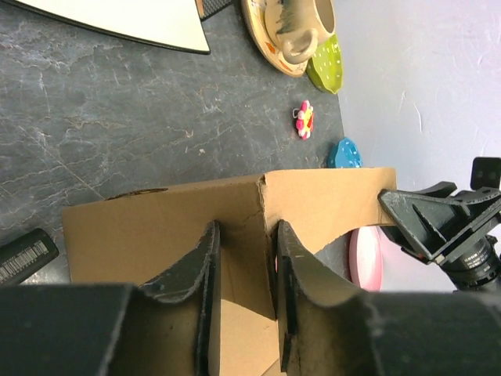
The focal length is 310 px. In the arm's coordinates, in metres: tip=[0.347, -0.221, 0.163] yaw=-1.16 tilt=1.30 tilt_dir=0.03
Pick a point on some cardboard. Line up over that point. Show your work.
Cardboard: pixel (124, 239)
Where the gripper would land: (95, 240)
Offset right in the picture: about -0.018 m (measured in the arm's xy plane; from this camera angle, the point appears right of the landing spot)
Offset up in the picture: about -0.003 m
Picture right, in the arm's axes = (cos(yaw), sin(yaw)) = (cos(-1.16), sin(-1.16)) = (0.399, -0.917)
Picture up, in the arm's axes = (-sin(yaw), cos(yaw)) = (0.917, 0.399)
Move = offset right * picture right + offset up * picture up = -0.018 * (0.399, -0.917) + (-0.003) * (0.917, 0.399) = (-0.010, 0.015) m
New position = tip + move = (0.347, -0.221) + (-0.010, 0.015) = (0.337, -0.206) m
Distance to move = sqrt((-0.010)^2 + 0.015^2) = 0.018 m
Lined up to begin with (within 0.02 m)? 0.018 < 0.02, so yes
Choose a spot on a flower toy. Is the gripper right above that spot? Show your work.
Flower toy: pixel (305, 115)
Where the gripper would land: (95, 240)
Offset right in the picture: about 0.327 m
Offset up in the picture: about 0.230 m
Picture right, in the arm's axes = (cos(yaw), sin(yaw)) = (cos(-1.16), sin(-1.16)) = (0.399, -0.917)
Picture up, in the arm's axes = (-sin(yaw), cos(yaw)) = (0.917, 0.399)
Move = offset right * picture right + offset up * picture up = 0.327 * (0.399, -0.917) + 0.230 * (0.917, 0.399) = (0.341, -0.208) m
New position = tip + move = (0.347, -0.221) + (0.341, -0.208) = (0.688, -0.429) m
Distance to move = sqrt(0.341^2 + (-0.208)^2) = 0.399 m
Lined up (within 0.02 m)? 0.399 >= 0.02, so no
